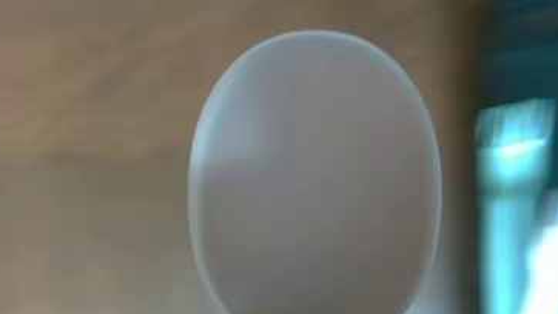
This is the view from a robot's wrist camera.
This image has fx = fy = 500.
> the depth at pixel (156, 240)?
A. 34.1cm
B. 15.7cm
A
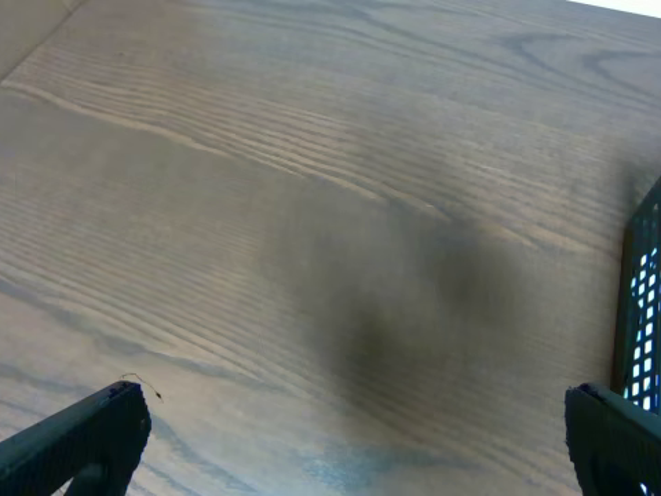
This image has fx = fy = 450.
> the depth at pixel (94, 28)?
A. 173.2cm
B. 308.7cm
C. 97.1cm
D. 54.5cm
D
